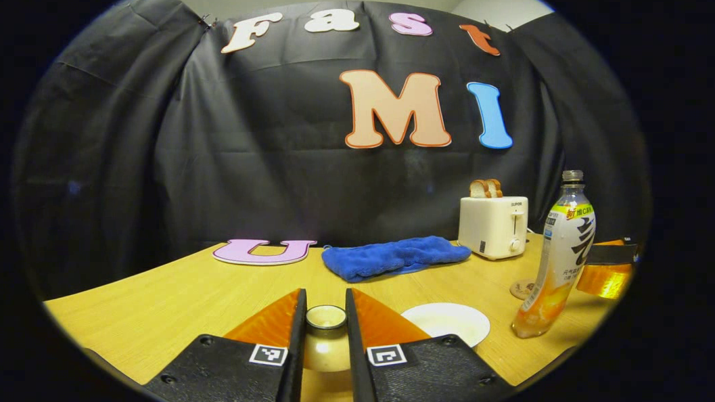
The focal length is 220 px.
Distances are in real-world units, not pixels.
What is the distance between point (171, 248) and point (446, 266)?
98.1cm

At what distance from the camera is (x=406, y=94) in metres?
0.708

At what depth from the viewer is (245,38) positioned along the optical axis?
0.692 meters

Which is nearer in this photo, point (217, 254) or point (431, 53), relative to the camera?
point (217, 254)

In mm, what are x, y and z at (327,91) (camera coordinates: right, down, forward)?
(-103, -465, 704)

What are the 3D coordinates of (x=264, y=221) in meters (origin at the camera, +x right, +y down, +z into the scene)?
(-0.352, 0.092, 0.761)

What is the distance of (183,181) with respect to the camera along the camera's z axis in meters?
0.650

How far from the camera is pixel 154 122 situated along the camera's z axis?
542 millimetres

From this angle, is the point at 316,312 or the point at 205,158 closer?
the point at 316,312

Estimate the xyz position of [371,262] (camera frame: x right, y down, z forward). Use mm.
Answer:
(32, 145, 434)

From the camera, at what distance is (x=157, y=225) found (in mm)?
596

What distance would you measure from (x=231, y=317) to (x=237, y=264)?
280mm

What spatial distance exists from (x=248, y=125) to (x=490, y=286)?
962mm

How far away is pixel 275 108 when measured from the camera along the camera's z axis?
0.728 meters

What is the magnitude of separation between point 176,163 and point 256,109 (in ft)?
1.370

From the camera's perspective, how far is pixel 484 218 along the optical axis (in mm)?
537

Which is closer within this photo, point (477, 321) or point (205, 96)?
point (477, 321)

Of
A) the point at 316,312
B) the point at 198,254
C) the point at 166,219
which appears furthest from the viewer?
the point at 166,219

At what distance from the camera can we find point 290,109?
732 mm

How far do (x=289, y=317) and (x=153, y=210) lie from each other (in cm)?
91.5

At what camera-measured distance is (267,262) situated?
50.7 centimetres

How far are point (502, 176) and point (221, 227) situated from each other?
1178 millimetres

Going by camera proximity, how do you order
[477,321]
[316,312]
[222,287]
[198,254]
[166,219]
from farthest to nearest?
[166,219] > [198,254] > [222,287] > [477,321] > [316,312]
